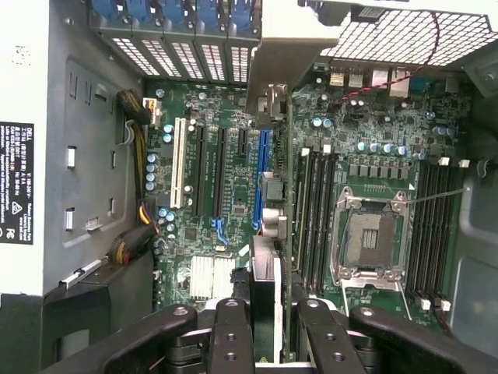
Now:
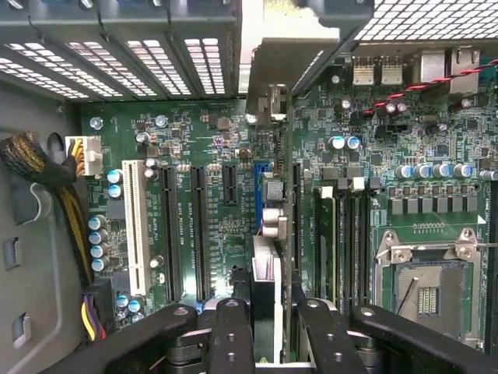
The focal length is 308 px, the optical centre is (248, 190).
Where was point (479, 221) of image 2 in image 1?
[410, 188]
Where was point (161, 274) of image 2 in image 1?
[190, 199]
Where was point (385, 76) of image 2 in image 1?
[351, 81]
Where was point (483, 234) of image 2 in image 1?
[412, 197]
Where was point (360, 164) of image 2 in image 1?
[331, 139]
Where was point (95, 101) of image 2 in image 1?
[160, 79]
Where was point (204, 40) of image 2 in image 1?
[240, 48]
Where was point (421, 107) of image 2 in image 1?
[376, 105]
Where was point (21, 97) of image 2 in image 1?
[126, 69]
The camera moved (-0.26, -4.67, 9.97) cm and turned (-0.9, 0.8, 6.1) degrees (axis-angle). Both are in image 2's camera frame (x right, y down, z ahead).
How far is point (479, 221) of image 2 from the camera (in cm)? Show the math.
In image 1: (410, 188)
Lens distortion: small
With the camera's turn undone = (410, 188) rotated by (0.9, -0.8, -6.1) degrees = (403, 166)
Shift in x = 403 - 479 = -76 px
Pixels from centre = 403 - 248 = 155 px
Depth = (focal length * move right - pixels from centre * move ahead) / shift = (308 * (-0.26) - 155 * 9.97) / (-76) = (-80.08 - 1545.35) / (-76) = -1625.43 / (-76) = 21.4 cm
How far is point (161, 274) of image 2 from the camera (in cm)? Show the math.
In image 1: (190, 199)
Lens distortion: small
With the camera's turn undone = (190, 199) rotated by (0.9, -0.8, -6.1) degrees = (187, 201)
Shift in y = 201 - 274 = -73 px
Pixels from centre = 201 - 190 = 11 px
Depth = (focal length * move down - pixels from centre * move ahead) / shift = (308 * (-4.67) - 11 * 9.97) / (-73) = (-1438.36 - 109.67) / (-73) = -1548.03 / (-73) = 21.2 cm
